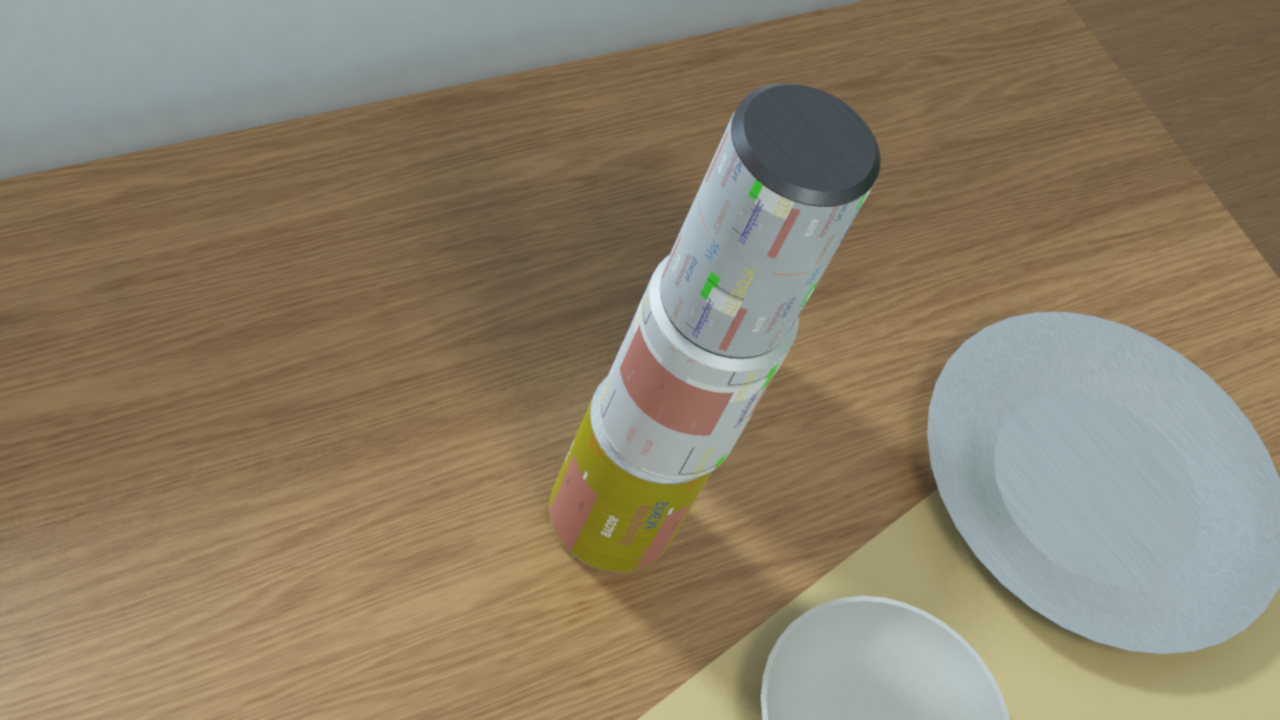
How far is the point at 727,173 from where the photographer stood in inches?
29.11

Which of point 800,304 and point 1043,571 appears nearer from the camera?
point 800,304

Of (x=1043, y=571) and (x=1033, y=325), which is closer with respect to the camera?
(x=1043, y=571)

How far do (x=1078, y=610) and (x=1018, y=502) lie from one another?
0.262 feet

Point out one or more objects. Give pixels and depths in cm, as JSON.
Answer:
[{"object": "can", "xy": [768, 218], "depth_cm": 73.4}]

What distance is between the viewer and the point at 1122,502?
1.11 m

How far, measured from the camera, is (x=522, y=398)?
1.04 meters

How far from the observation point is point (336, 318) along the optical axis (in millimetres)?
1041

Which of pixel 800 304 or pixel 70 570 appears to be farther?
pixel 70 570

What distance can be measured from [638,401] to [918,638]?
0.811ft

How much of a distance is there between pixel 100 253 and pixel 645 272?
1.082 ft

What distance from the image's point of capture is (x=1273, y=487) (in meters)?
1.12

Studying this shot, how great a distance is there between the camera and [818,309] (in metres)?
1.14

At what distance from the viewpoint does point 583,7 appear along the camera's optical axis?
1.23 m

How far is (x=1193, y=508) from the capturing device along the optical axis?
3.673 feet

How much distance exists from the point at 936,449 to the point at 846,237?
0.18 metres

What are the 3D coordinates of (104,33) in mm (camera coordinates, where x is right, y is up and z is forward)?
(-313, 191, 1034)

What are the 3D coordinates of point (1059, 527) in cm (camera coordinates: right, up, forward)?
(25.7, -10.3, 108.4)
